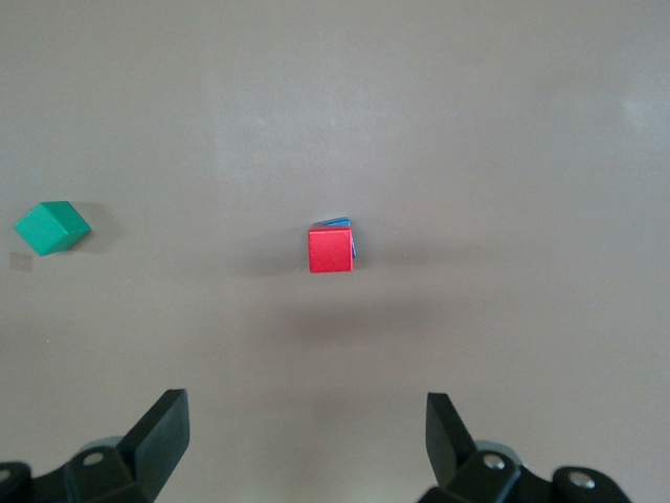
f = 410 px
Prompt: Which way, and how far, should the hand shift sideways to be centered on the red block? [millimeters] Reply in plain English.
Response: 4 mm right, more or less.

